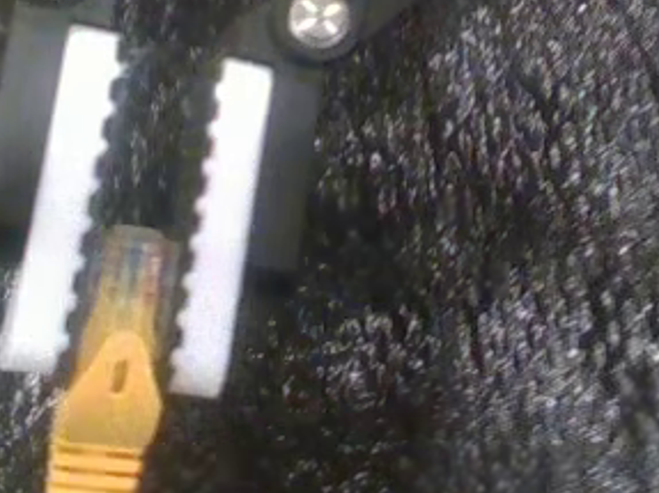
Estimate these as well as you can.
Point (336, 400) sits 0.472 meters from the camera.
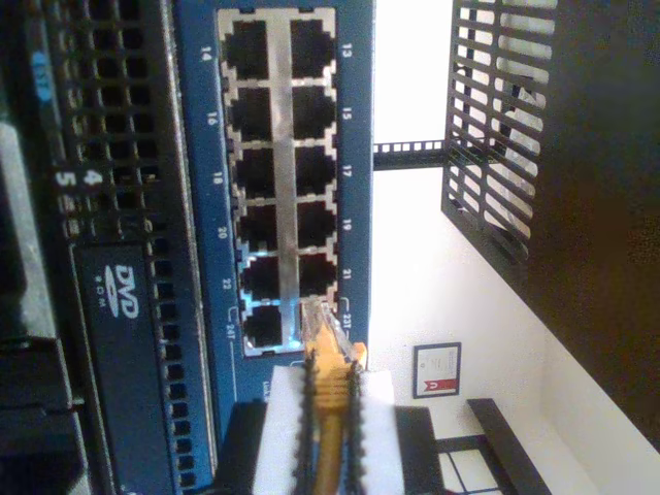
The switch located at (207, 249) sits 0.156 meters from the camera.
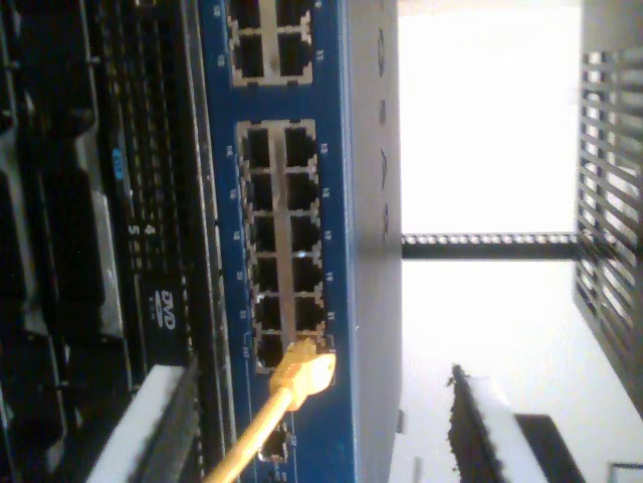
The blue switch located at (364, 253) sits 0.236 meters from the camera.
